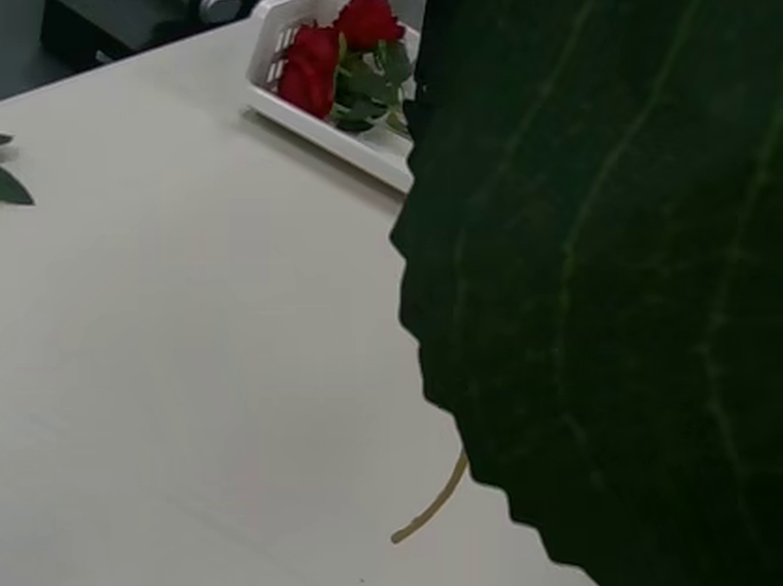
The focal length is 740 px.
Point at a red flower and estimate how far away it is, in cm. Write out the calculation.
Location: (362, 21)
Opposite edges: (345, 35), (390, 9)
Size in the image = sqrt((390 - 345)^2 + (35 - 9)^2) = 52 px
Physical size ≈ 6.3 cm
Distance = focal length * physical size / size in the image = 740 * 6.3 / 52 = 89.7 cm
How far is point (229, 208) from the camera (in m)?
0.70
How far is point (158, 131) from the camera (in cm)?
74.9
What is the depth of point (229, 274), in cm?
62.3
